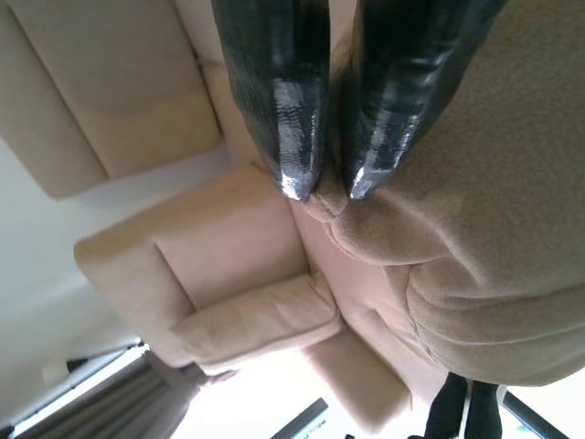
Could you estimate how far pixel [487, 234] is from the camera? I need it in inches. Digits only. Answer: 4.2
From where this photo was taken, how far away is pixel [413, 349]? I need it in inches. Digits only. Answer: 35.4
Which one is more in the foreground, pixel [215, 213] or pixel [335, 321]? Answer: pixel [215, 213]
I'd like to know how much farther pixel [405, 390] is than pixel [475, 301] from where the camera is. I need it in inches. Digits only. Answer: 34.9
